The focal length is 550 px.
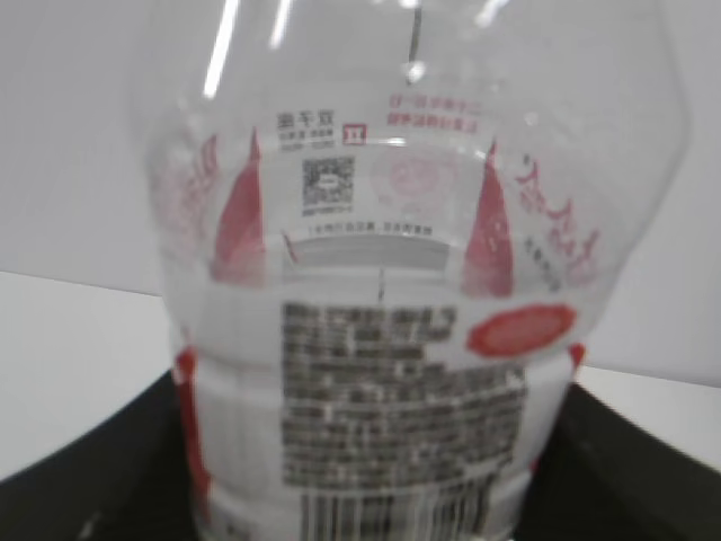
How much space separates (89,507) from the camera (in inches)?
2.39

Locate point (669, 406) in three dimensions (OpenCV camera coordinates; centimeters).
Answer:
(21.9, 11.2, 39.9)

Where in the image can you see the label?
(383,371)

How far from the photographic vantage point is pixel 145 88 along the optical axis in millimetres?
369

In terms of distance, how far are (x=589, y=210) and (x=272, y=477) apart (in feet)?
1.100

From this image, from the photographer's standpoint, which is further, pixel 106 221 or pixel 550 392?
pixel 106 221

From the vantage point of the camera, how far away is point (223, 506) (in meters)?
0.074

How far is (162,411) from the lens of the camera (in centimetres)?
8.5

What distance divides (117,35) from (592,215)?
34.0cm

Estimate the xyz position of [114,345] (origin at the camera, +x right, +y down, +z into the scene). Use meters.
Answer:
(-0.187, 0.072, 0.417)

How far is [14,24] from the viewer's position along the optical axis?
39.0cm

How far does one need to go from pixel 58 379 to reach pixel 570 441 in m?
0.389

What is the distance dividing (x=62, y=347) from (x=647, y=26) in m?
0.439

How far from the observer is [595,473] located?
7.0 centimetres

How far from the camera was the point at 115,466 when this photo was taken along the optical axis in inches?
2.78

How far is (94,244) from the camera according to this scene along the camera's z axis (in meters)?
0.470
